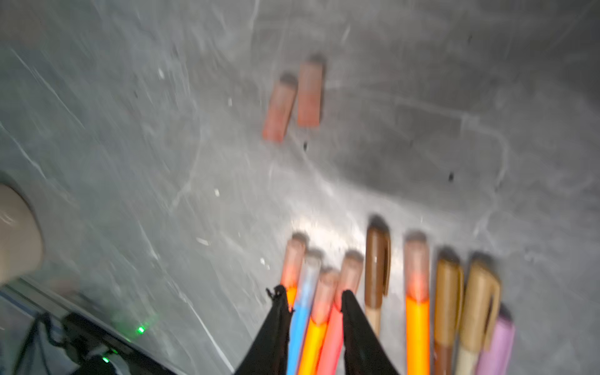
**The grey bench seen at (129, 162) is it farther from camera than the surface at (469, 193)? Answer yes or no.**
Yes

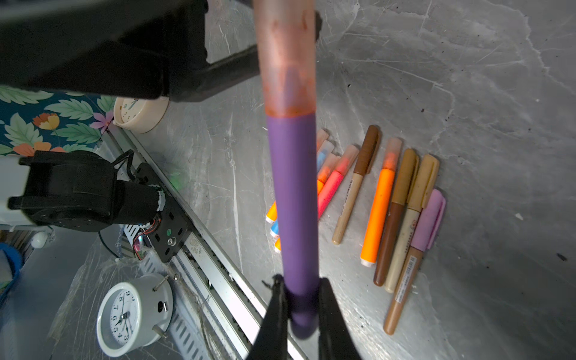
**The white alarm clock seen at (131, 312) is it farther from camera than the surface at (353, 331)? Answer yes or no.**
Yes

